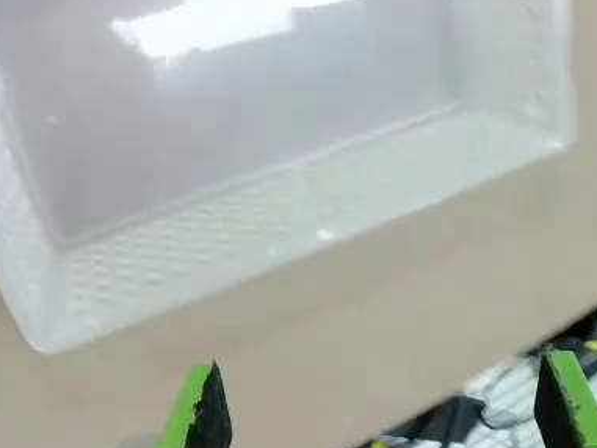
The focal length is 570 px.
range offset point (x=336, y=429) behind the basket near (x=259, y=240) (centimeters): 13
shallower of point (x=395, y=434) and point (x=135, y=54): point (x=135, y=54)
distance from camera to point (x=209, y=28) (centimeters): 27
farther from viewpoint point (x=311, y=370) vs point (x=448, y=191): point (x=311, y=370)
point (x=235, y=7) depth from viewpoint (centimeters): 27
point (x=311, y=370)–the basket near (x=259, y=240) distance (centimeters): 14
